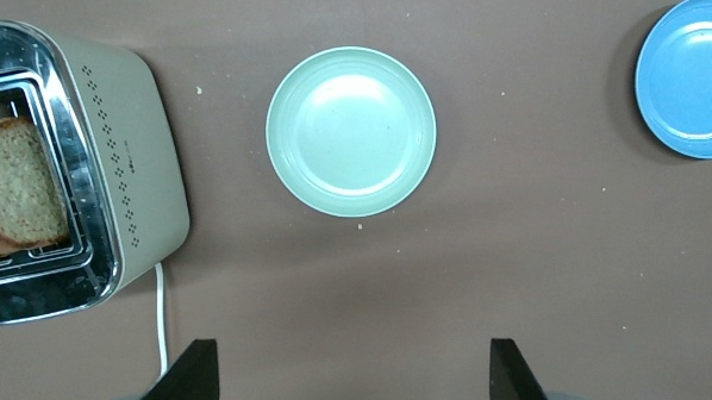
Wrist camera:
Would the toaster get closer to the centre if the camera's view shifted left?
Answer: yes
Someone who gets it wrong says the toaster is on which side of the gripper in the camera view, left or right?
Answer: right
